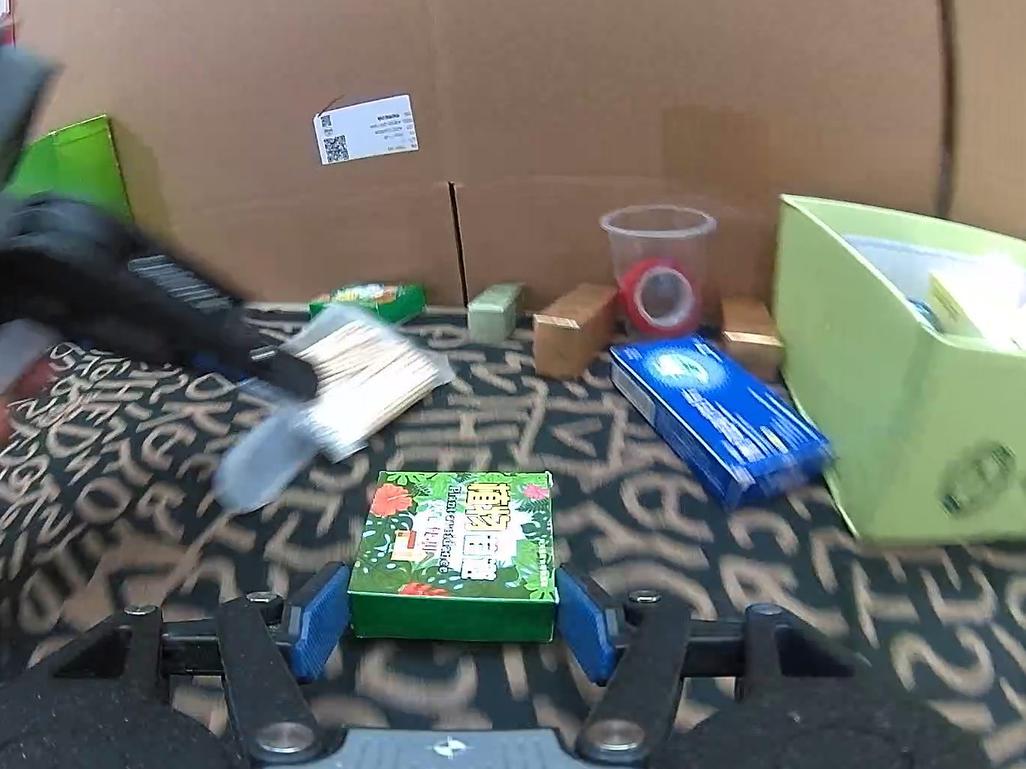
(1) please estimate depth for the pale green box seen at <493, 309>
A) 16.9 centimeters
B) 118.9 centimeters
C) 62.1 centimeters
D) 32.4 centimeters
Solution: D
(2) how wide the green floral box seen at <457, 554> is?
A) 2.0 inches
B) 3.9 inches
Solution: A
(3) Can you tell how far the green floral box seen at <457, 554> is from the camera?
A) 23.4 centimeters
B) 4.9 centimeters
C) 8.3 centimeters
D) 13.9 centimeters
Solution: D
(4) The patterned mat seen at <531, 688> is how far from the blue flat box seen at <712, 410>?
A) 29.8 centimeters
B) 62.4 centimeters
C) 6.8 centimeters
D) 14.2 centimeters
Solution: D
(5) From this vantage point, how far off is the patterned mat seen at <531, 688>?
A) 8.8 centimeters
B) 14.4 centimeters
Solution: B
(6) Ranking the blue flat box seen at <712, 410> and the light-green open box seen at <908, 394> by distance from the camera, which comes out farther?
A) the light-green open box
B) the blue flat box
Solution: B
